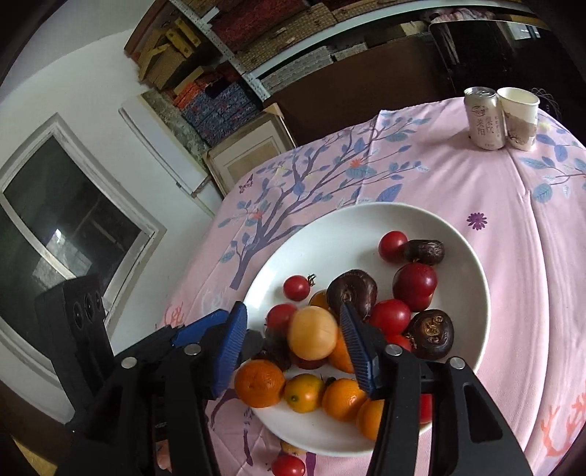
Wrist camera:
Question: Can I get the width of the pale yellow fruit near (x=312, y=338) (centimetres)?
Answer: I'd say 3.8 centimeters.

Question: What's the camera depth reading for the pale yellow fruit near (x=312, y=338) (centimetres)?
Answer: Somewhere near 15.2 centimeters.

